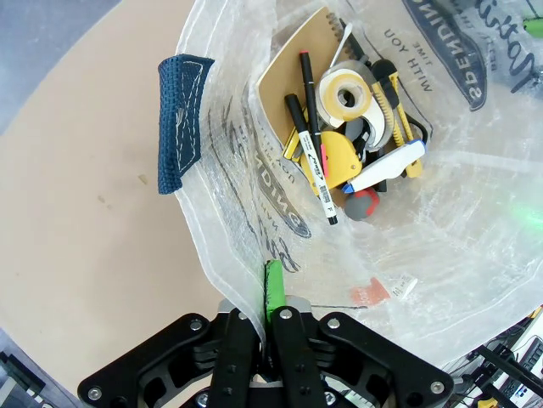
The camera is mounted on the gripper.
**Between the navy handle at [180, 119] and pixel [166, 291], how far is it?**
I get 31 cm.

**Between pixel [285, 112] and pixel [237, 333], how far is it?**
I get 11 cm.

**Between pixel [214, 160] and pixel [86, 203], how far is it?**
I get 29 cm.

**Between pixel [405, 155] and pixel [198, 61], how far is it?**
I get 13 cm.

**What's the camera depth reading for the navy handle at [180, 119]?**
It's roughly 8 cm from the lens.

